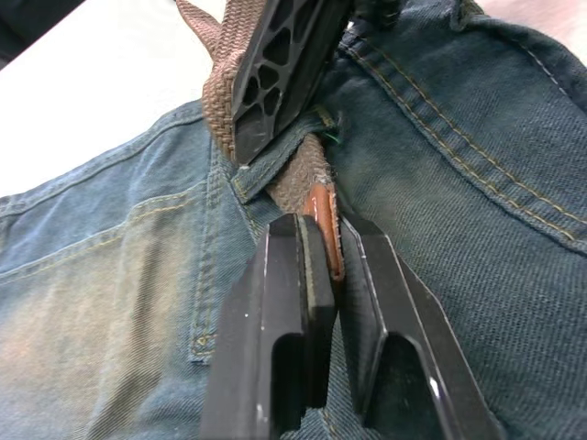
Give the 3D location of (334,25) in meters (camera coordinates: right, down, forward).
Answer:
(0.013, -0.062, 0.115)

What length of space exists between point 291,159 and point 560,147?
0.081m

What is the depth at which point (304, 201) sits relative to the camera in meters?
0.106

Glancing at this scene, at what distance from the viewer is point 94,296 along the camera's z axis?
0.615 ft

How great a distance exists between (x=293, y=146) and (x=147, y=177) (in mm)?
116

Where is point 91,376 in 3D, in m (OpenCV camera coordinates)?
(-0.091, 0.071, 0.161)

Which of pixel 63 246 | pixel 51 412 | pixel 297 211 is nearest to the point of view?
pixel 297 211

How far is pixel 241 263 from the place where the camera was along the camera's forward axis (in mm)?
137

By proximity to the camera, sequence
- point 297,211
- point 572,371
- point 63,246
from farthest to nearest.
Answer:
point 63,246
point 297,211
point 572,371

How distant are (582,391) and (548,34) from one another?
10.7 centimetres

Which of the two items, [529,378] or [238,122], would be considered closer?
[529,378]

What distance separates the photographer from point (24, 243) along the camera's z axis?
0.244 meters

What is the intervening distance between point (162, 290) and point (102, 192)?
104 mm

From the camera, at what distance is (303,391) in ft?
0.204

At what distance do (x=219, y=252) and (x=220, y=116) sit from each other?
56 mm

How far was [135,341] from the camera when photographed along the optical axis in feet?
0.482

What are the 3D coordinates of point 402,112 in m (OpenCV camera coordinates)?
(0.042, -0.041, 0.137)

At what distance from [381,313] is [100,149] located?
242mm

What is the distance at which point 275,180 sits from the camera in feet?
0.424

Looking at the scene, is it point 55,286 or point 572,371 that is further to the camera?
point 55,286

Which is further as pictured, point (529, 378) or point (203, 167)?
point (203, 167)

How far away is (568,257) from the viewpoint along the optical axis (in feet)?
0.299

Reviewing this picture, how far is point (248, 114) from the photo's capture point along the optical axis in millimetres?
129
